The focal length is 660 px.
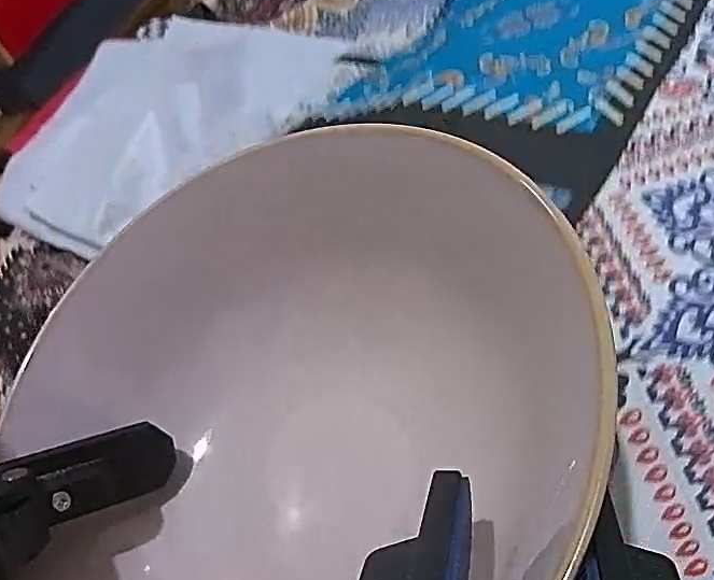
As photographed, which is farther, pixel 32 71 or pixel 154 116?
pixel 32 71

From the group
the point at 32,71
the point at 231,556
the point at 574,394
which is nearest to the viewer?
the point at 574,394

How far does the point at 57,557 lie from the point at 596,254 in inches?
6.49

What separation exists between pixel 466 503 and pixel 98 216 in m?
0.545

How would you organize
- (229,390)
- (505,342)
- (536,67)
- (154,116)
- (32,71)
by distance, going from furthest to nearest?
(32,71) → (154,116) → (536,67) → (229,390) → (505,342)

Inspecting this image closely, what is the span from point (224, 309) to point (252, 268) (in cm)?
1.4

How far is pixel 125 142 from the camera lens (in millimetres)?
604

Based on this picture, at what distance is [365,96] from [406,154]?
0.468 feet

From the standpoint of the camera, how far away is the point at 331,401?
0.168m

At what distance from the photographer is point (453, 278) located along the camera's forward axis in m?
0.148

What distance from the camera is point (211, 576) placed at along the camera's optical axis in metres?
0.155

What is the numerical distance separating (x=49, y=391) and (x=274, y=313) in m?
0.066

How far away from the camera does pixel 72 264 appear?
0.552 m

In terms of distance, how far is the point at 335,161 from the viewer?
16.0 centimetres

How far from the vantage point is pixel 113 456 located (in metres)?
0.150

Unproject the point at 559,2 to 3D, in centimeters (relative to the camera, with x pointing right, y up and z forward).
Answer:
(7.8, 12.1, 25.0)

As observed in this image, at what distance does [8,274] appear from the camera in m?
0.564

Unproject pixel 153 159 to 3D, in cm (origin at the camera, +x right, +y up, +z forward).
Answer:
(-19.0, 11.8, 58.5)

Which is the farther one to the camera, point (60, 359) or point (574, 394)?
point (60, 359)

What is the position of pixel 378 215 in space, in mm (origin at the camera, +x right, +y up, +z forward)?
(5, 18, 159)

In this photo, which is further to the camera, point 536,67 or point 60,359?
point 536,67

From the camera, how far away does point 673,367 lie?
0.465 ft

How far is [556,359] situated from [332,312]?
0.223ft
